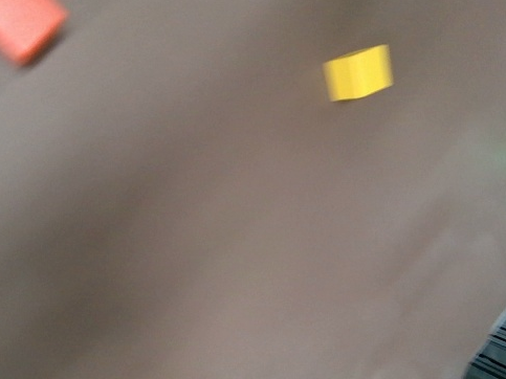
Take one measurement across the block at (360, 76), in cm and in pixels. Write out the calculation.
Actual span ≈ 5.0 cm
Edges: (354, 53), (365, 95)
Span in the image = sqrt((365 - 354)^2 + (95 - 53)^2) = 43 px
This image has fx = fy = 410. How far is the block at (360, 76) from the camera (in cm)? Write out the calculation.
Depth = focal length * actual span / span in the image = 410 * 5.0 / 43 = 47.7 cm
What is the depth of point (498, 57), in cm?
66.1
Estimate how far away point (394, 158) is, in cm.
60.0
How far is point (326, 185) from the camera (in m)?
0.554
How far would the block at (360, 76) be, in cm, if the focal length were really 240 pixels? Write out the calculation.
Depth = focal length * actual span / span in the image = 240 * 5.0 / 43 = 27.9 cm
